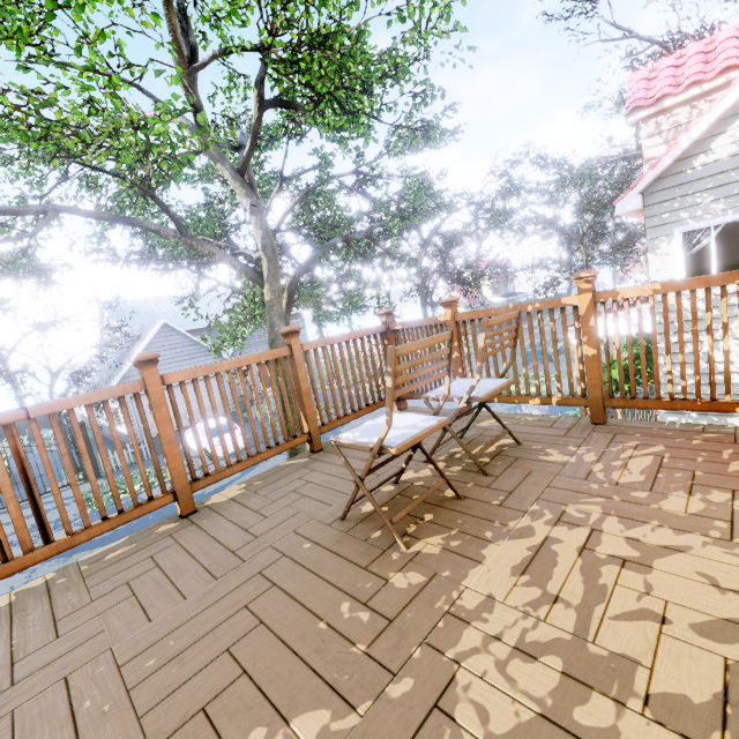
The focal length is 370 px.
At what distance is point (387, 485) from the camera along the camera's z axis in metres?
2.37

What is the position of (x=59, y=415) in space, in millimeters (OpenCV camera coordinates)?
(-14448, 2125, 17219)

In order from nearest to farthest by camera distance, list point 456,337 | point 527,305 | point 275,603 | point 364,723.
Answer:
point 364,723
point 275,603
point 527,305
point 456,337

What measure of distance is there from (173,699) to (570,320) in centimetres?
4890

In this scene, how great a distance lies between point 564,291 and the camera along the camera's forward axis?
210 ft

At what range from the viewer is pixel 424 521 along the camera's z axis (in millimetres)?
1902

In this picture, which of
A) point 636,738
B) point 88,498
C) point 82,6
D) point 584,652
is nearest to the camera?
point 636,738

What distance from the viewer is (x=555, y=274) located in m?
65.9

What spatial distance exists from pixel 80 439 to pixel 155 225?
7.79 metres

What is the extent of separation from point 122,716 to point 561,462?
2.28 m

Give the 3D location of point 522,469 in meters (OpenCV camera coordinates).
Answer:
(0.93, 0.61, 2.25)

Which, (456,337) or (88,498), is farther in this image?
(88,498)

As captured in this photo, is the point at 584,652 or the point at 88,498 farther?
the point at 88,498

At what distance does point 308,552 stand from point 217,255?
811cm

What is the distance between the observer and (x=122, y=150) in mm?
5910

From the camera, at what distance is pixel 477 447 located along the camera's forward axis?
2.69 metres

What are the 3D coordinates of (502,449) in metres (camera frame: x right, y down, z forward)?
(0.93, 0.56, 2.57)

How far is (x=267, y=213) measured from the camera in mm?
17312

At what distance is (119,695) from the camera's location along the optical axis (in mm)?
1238

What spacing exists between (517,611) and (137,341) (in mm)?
23976

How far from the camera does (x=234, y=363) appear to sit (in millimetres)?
2723

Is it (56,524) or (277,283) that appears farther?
(56,524)

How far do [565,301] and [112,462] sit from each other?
20.2m
